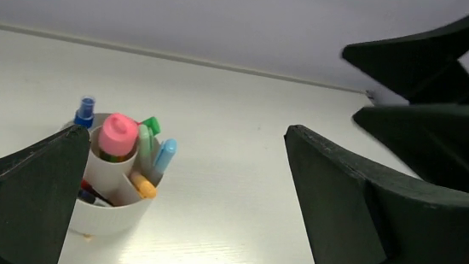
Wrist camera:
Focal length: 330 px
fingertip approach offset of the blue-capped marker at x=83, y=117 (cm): 15
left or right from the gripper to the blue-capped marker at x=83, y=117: left
